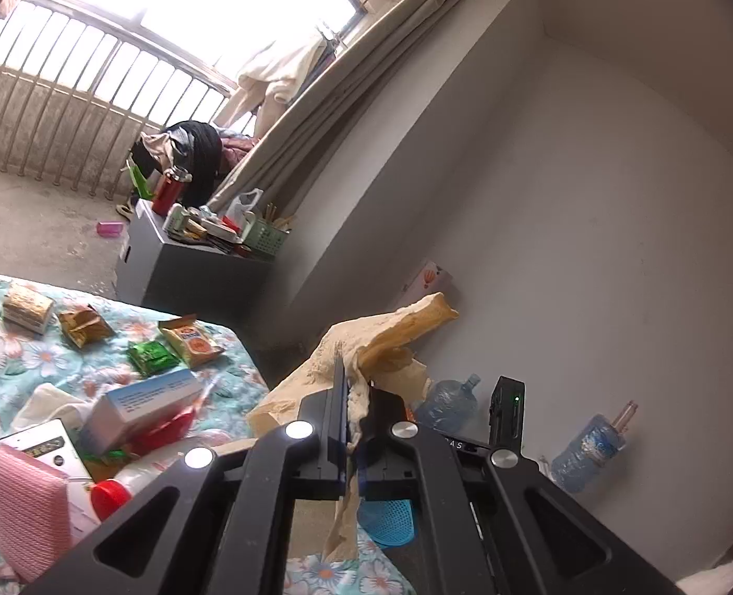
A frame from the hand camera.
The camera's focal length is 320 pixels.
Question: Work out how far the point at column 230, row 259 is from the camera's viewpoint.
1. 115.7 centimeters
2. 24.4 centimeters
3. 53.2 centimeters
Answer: 1. 115.7 centimeters

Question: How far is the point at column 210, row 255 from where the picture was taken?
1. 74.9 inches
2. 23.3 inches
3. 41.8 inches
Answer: 3. 41.8 inches

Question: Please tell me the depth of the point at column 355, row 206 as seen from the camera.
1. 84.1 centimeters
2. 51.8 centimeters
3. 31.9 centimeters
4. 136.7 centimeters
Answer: 4. 136.7 centimeters

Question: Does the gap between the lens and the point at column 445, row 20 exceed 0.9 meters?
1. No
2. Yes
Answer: 2. Yes

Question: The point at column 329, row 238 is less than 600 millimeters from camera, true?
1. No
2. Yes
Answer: 1. No

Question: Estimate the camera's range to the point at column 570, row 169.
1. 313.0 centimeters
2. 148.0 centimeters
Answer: 2. 148.0 centimeters

